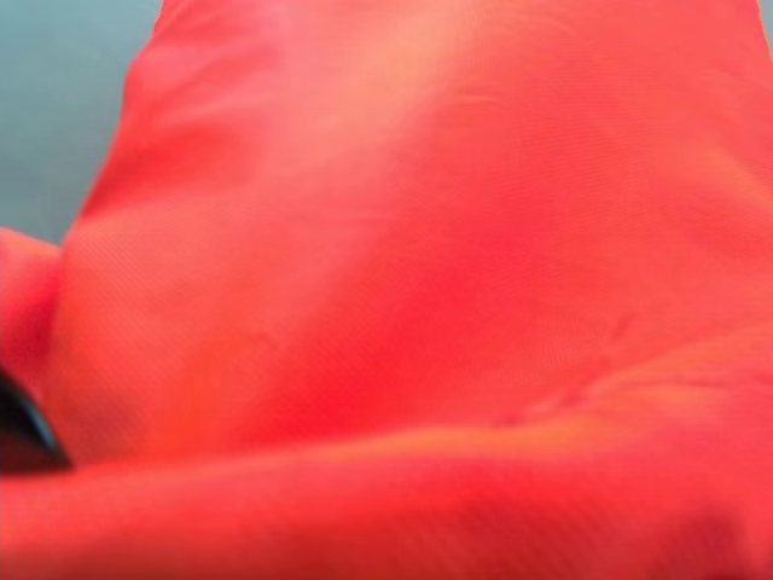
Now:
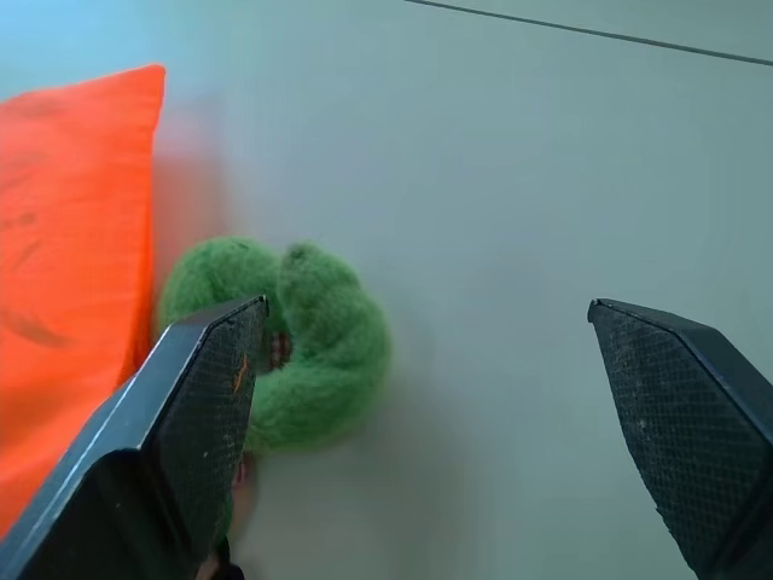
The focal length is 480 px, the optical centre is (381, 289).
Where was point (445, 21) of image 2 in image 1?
out of view
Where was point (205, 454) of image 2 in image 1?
on the gripper
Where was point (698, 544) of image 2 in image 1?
on the gripper
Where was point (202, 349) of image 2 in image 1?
on the gripper
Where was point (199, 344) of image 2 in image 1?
on the gripper
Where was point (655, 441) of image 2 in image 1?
on the gripper
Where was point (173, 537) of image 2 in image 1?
on the gripper
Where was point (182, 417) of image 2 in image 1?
on the gripper
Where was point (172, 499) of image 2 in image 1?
on the gripper
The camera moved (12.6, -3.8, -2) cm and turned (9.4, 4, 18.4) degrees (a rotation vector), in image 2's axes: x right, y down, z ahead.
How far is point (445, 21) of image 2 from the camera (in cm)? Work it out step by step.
Match in image 1: out of view, so can't triangulate
Depth by eye ≈ 21.2 cm
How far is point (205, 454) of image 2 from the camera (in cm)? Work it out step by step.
Match in image 1: it moves with the camera, so can't triangulate
Depth by eye ≈ 6.8 cm
